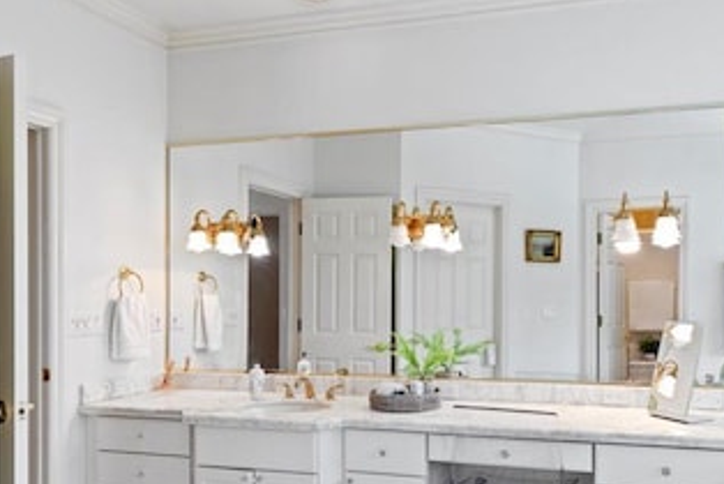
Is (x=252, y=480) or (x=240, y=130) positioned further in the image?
(x=240, y=130)

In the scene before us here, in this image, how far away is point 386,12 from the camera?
344 cm

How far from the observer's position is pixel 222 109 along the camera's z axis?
12.7 feet

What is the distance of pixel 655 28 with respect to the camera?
2.97m

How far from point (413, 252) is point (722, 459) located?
64.9 inches

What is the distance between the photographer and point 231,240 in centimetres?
375

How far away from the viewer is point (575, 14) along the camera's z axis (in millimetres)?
3125

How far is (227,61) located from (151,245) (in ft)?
3.33

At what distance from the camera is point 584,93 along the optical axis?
309cm

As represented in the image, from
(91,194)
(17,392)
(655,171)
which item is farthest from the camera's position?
(91,194)

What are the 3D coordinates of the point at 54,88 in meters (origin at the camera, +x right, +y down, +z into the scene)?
(-1.26, -0.63, 3.30)

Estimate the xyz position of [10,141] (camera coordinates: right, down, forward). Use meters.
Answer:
(-0.99, -0.28, 2.29)

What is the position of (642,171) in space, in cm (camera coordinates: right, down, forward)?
(122, -31, 296)

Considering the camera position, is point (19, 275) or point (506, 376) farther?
point (506, 376)

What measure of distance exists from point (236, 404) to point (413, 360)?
0.84m

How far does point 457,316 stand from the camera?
3.28m

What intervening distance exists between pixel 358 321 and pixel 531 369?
0.87m

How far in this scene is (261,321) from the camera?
369cm

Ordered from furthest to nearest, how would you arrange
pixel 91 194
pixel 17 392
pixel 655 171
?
pixel 91 194 > pixel 655 171 > pixel 17 392

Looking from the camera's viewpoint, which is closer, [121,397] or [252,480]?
[252,480]

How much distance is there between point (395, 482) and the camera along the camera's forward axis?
2.79 m

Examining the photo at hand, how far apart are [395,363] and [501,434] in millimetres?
846

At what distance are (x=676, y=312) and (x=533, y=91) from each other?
117cm
